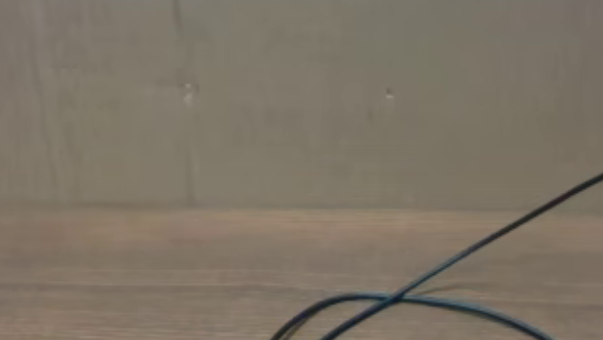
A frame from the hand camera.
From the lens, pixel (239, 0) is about 58 cm away.
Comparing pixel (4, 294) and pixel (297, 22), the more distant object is pixel (297, 22).
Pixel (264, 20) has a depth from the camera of 58 cm.
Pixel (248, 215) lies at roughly 62 cm from the camera.
